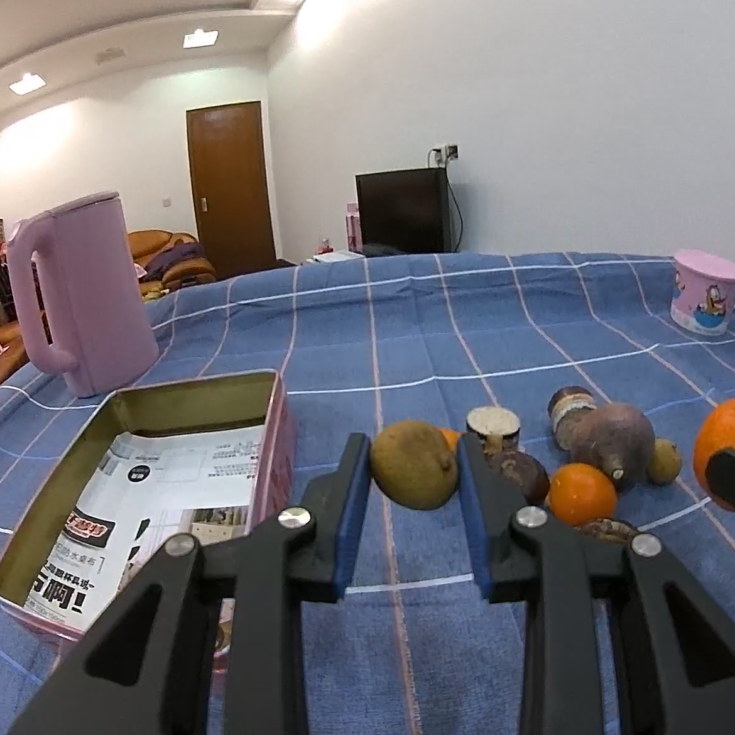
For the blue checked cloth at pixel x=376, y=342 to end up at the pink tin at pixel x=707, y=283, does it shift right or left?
right
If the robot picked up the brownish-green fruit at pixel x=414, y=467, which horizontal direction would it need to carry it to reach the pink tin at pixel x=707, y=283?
right
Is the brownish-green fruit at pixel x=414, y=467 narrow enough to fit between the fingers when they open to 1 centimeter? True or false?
false
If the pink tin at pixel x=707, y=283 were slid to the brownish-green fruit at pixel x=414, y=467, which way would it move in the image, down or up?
down
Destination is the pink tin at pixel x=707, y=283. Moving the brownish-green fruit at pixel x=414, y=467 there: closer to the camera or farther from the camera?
farther
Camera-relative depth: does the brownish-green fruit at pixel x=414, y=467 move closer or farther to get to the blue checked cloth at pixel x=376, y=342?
farther
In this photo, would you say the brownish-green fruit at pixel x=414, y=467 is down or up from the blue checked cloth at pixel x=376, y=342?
down
